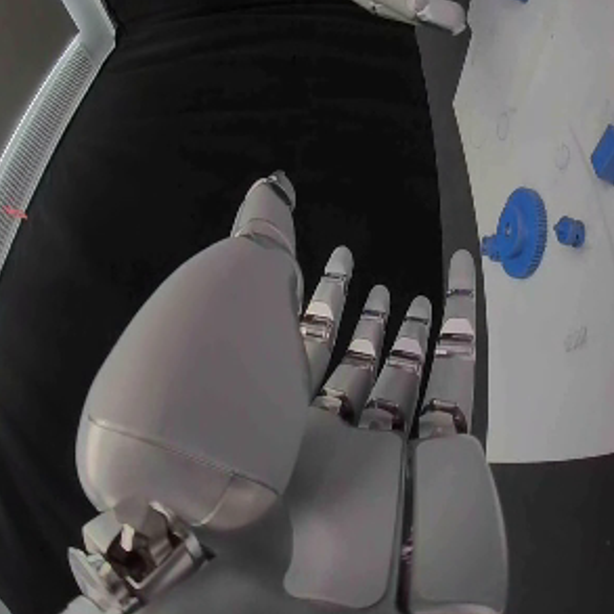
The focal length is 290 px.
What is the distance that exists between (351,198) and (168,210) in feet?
1.78

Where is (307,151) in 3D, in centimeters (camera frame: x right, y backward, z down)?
(0.8, -77.7, -36.5)

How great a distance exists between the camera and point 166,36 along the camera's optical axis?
977mm

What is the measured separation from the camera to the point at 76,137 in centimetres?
86.5

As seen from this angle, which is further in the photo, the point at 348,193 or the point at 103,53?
the point at 103,53

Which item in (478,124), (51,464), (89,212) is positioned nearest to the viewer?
(478,124)

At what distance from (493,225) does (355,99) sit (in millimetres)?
736

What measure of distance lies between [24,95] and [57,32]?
12.44 inches

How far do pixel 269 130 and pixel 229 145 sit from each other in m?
0.14

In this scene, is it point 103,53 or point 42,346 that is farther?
point 103,53

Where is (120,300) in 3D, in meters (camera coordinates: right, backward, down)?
(-0.540, -0.703, 0.005)

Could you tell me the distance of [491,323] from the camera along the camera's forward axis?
0.851ft

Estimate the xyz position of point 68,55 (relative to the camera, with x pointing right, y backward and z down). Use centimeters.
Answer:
(-115.9, -78.6, -95.8)

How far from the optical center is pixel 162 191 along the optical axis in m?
0.78

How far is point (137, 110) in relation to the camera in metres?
0.87

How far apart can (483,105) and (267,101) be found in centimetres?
76.7

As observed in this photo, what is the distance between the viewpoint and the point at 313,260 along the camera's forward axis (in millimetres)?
701

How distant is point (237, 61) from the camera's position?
89.3 centimetres

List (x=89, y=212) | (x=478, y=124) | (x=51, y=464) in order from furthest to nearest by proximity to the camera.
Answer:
(x=89, y=212), (x=51, y=464), (x=478, y=124)

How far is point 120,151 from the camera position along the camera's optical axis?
0.82 m

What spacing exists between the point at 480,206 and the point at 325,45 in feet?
3.10

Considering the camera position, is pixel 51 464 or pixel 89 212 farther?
pixel 89 212

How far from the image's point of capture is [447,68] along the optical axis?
14.13 inches
